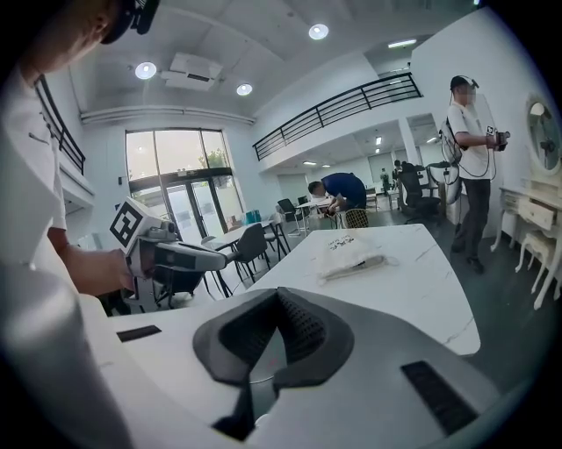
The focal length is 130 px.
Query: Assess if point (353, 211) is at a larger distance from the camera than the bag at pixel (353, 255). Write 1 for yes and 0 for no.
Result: 1
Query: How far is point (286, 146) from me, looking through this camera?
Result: approx. 15 ft
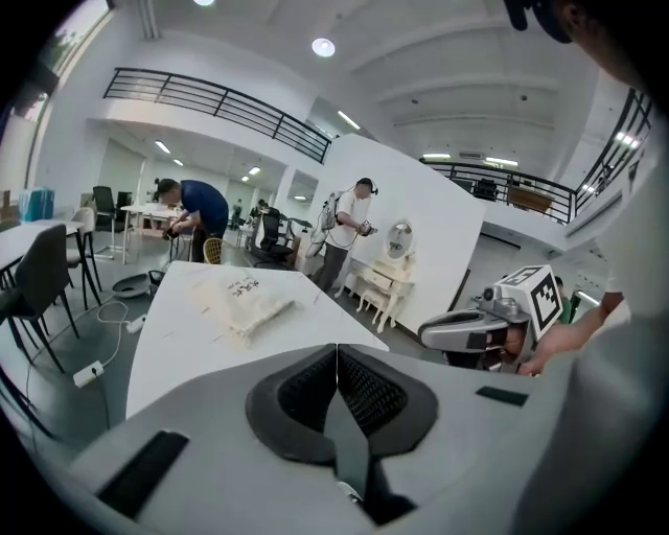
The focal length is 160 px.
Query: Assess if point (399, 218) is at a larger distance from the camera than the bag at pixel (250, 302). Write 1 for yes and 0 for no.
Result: 1
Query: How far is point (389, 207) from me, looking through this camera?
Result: approx. 8 ft
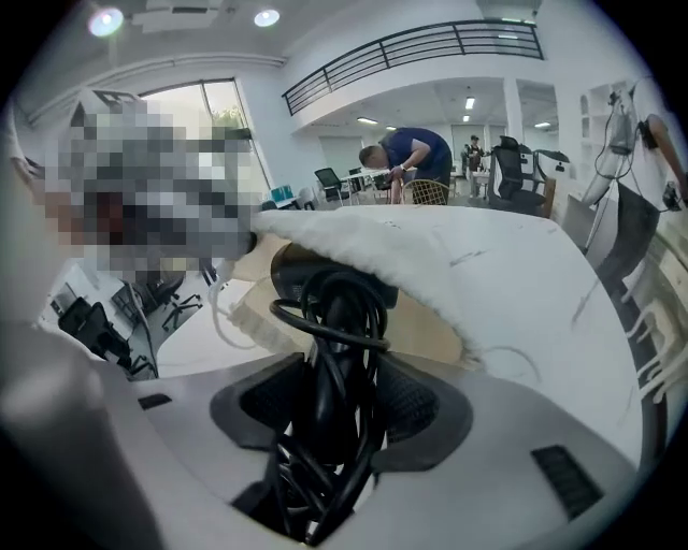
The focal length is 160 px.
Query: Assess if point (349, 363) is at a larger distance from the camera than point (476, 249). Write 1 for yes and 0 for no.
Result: 0
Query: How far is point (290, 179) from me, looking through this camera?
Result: approx. 15 ft
